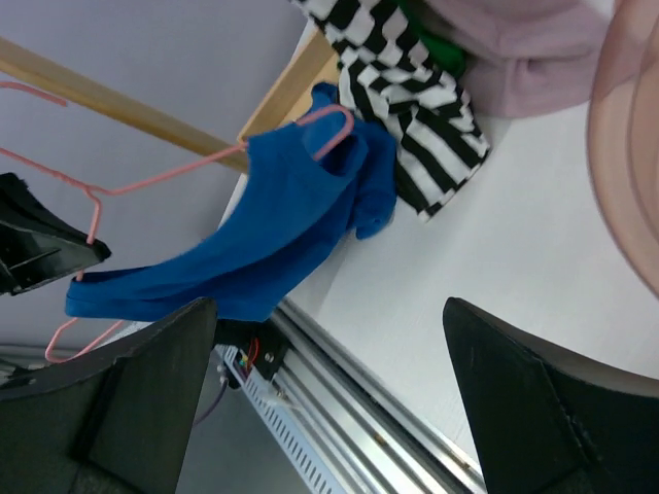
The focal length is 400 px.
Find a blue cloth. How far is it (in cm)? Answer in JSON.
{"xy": [301, 203], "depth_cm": 40.3}
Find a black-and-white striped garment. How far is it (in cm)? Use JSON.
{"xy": [451, 141], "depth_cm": 45.9}
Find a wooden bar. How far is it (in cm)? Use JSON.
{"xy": [33, 69], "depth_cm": 45.8}
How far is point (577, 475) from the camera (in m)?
0.070
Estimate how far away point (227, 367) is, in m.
0.687
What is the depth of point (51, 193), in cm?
70.3
